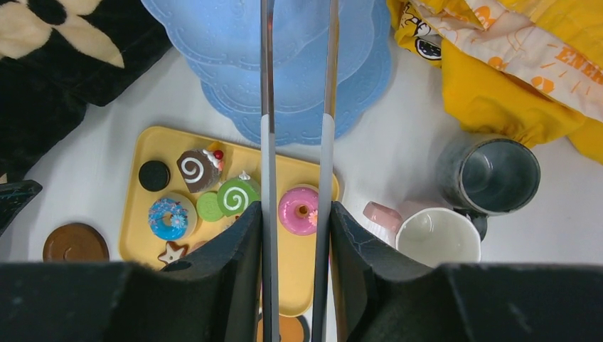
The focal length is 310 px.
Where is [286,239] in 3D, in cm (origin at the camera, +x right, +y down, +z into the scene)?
(-1.8, 9.5, 43.8)

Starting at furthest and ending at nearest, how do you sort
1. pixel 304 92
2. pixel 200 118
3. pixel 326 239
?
pixel 200 118
pixel 304 92
pixel 326 239

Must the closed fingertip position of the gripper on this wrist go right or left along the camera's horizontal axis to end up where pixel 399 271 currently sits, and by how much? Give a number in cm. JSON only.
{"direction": "right", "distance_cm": 2.4}

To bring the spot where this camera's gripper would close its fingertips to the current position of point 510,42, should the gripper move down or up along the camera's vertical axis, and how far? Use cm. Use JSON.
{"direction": "up", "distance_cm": 13.7}

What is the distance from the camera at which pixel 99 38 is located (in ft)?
1.204

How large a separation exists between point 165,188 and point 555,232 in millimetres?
535

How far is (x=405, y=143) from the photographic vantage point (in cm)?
41.0

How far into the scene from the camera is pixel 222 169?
433 mm

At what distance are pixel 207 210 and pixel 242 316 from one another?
14.85 inches

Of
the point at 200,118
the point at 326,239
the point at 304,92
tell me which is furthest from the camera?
the point at 200,118

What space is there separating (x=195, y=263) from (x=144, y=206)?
0.445 meters

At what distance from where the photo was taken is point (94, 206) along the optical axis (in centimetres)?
48.2

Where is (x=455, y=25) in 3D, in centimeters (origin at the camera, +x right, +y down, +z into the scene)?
(17.2, -16.2, 33.7)

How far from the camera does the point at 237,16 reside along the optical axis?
0.207 metres

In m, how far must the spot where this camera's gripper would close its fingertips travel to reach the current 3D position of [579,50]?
0.274

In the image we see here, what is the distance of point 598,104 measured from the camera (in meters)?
0.260

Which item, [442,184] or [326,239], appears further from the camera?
[442,184]

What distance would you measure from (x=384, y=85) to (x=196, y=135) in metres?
0.267

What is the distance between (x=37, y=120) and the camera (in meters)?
0.398

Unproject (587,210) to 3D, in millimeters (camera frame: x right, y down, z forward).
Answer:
(362, 48, 383)

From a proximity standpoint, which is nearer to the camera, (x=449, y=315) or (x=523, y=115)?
(x=449, y=315)

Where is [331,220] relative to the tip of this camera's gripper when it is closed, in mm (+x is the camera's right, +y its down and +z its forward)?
(15, 4, -16)

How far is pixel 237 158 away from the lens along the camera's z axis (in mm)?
442

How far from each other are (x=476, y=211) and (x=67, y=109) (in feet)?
1.732

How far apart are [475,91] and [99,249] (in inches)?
22.18

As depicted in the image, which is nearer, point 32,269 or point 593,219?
point 32,269

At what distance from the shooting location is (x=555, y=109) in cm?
31.5
